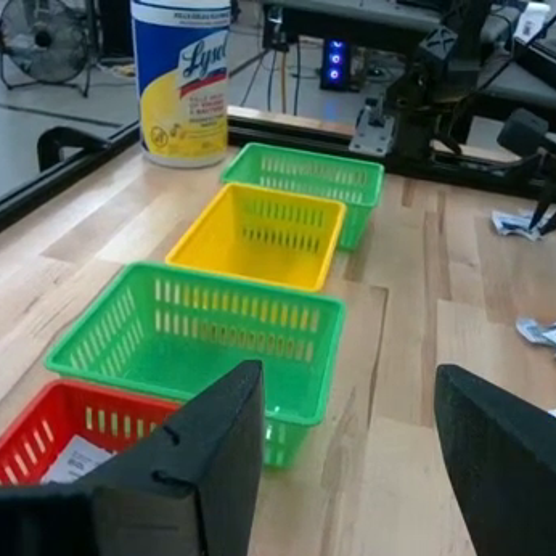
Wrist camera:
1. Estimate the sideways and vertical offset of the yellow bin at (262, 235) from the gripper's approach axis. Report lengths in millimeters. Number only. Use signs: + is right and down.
(-55, 62)
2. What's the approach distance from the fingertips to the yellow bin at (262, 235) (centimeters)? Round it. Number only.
39
